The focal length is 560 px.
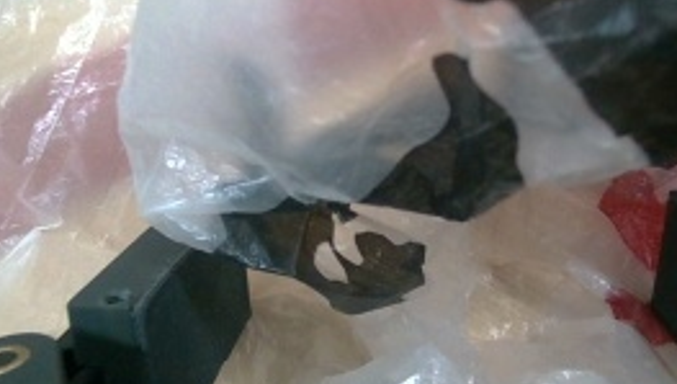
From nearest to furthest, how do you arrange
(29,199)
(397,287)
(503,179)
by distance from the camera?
(503,179) → (397,287) → (29,199)

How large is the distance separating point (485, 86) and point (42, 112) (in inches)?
3.22

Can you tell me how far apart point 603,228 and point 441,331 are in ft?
0.110

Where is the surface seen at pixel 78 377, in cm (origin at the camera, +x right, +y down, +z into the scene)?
(-3.0, 2.2, 7.0)

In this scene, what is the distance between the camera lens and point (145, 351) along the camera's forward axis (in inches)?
2.74

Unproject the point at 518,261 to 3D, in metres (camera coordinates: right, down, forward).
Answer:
(0.031, 0.012, 0.092)

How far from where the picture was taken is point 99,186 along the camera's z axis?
0.339 feet

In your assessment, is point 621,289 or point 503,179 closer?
point 503,179

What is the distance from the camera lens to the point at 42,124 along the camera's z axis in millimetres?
100

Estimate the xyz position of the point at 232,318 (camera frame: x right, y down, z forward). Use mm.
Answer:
(-17, 20, 93)

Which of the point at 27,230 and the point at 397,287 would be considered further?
the point at 27,230

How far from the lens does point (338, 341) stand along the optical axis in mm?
93

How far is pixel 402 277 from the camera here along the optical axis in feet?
0.243

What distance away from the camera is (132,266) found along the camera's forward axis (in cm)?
7.6

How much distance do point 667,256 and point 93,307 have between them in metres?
0.084

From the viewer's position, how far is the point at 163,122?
66 millimetres

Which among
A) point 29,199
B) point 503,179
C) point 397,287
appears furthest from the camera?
point 29,199

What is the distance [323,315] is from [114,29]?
60mm

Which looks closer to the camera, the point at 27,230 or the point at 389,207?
the point at 389,207

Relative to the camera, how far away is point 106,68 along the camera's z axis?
0.099 m

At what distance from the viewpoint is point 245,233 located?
0.237 ft

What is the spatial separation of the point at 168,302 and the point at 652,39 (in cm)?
6.2
